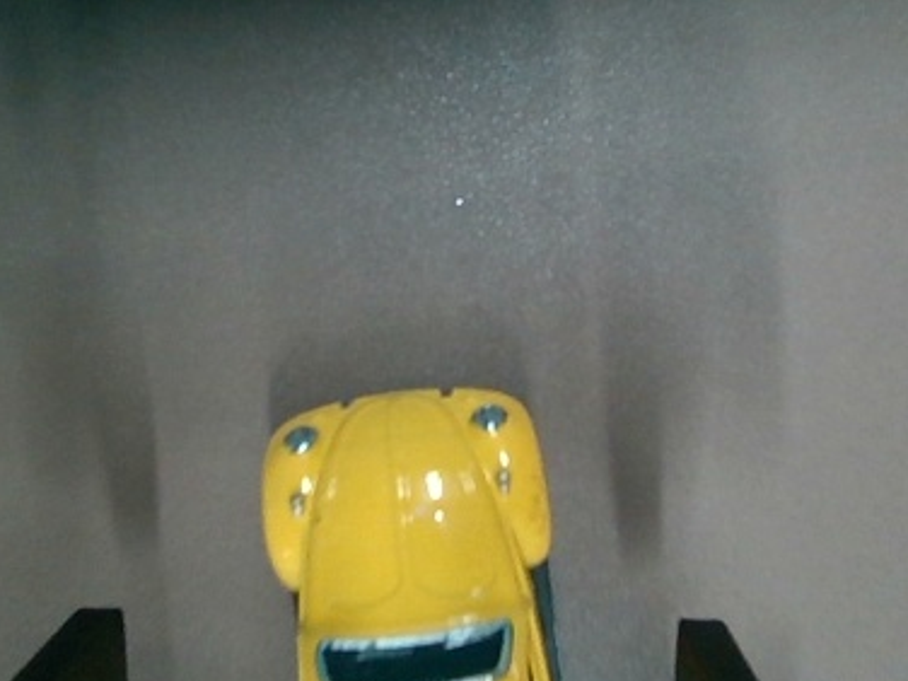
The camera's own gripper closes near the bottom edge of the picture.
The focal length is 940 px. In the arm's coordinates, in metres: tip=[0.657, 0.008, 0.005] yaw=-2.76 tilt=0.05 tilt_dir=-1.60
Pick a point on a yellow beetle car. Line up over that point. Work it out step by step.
Yellow beetle car: pixel (418, 660)
Going straight down, the gripper lands at: (402, 670)
Offset right in the image ≈ 0.003 m
Offset up in the image ≈ 0.014 m
Image right, in the arm's axes = (cos(yaw), sin(yaw)) = (cos(-2.76), sin(-2.76)) = (-0.928, -0.372)
Image up, in the arm's axes = (-sin(yaw), cos(yaw)) = (0.372, -0.928)
Move = offset right * image right + offset up * image up = 0.003 * (-0.928, -0.372) + 0.014 * (0.372, -0.928) = (0.002, -0.014) m
Target = tip + move = (0.657, 0.008) + (0.002, -0.014) = (0.659, -0.006) m
Distance to move = sqrt(0.002^2 + (-0.014)^2) = 0.014 m
Lined up to begin with (within 0.02 m)? 0.014 < 0.02, so yes
